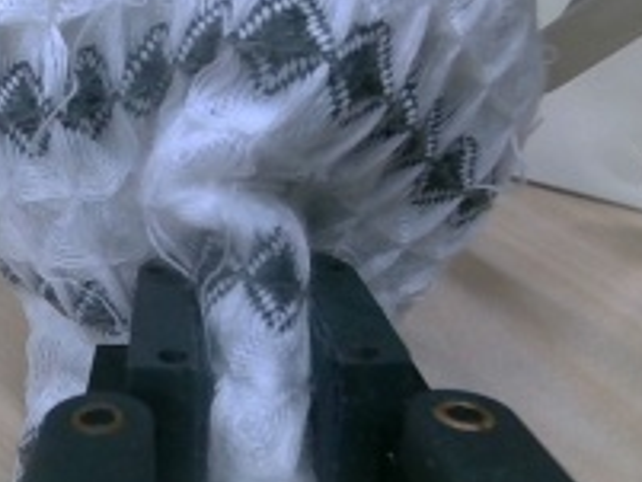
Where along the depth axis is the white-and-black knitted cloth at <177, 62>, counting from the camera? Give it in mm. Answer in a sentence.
The camera sees the white-and-black knitted cloth at <177, 62> at a depth of 81 millimeters.
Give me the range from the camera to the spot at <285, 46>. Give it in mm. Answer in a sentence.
The camera sees the spot at <285, 46> at a depth of 81 millimeters.
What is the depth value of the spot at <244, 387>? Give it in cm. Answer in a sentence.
From the lens, the spot at <244, 387> is about 8.0 centimeters away.
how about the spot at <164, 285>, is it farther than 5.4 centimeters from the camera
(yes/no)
Yes
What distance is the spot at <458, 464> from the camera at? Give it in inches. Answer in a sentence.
Seen from the camera, the spot at <458, 464> lies at a depth of 2.6 inches.
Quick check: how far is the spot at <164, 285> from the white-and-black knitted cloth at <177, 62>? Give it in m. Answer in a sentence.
The distance separating the spot at <164, 285> and the white-and-black knitted cloth at <177, 62> is roughly 0.029 meters.
